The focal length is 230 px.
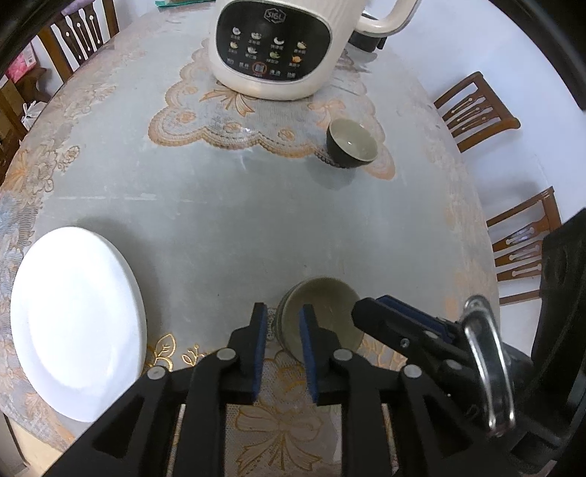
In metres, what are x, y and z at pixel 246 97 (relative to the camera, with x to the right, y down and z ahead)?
(-0.054, -0.173, 0.238)

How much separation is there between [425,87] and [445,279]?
1.303m

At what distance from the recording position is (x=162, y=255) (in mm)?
157

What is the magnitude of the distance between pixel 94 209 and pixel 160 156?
0.081 meters

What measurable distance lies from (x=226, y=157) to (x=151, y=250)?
4.30 inches

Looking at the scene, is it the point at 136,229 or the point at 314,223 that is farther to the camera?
the point at 314,223

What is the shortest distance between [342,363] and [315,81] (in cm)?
27.6

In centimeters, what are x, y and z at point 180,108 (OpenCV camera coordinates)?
(-12.5, -15.1, 20.7)

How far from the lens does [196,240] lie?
0.169 m

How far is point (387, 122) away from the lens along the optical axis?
12.29 inches

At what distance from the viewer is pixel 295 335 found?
0.443 ft

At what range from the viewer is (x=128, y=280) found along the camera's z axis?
0.384 feet

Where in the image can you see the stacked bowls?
[321,314]

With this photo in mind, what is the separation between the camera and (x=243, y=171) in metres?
0.202

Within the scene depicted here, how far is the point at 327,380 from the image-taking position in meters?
0.067

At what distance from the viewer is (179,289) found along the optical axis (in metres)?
0.153

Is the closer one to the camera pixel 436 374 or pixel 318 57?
pixel 436 374

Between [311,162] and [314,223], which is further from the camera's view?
[311,162]

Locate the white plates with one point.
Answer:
[78, 325]
